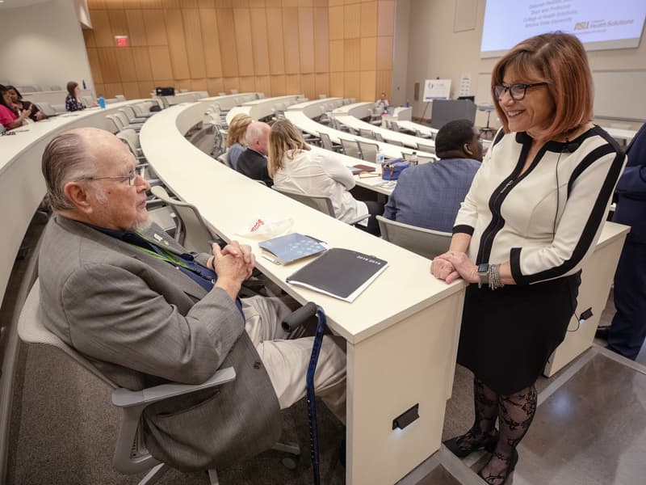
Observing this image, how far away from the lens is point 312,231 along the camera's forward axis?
1.68m

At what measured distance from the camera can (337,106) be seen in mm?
11266

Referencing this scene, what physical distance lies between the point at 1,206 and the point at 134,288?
6.55 feet

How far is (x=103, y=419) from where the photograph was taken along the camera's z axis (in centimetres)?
179

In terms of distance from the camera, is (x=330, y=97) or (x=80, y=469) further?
(x=330, y=97)

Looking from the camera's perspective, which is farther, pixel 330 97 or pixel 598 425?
pixel 330 97

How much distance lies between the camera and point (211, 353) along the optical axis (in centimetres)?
103

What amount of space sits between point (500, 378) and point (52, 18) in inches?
508

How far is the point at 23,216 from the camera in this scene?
2.78 m

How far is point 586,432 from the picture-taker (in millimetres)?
1649

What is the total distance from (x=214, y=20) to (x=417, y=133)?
8.55m

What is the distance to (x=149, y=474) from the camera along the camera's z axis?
137 centimetres

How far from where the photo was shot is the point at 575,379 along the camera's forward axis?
1910 mm

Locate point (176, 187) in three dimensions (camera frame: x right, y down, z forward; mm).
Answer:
(-944, -351, 2445)

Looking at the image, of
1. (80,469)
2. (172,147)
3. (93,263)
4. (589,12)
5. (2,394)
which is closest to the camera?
(93,263)

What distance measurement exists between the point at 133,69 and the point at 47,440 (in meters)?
13.0

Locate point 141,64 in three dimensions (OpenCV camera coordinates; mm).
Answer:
(-5741, -5639, 12023)

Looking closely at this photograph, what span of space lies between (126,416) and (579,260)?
1308 mm

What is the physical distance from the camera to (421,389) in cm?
132

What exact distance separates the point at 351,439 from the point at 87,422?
53.4 inches

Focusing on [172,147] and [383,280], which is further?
[172,147]

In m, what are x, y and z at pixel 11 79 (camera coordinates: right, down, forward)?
(-8.25, -4.31, 10.06)

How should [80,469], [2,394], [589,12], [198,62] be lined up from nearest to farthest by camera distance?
[80,469], [2,394], [589,12], [198,62]
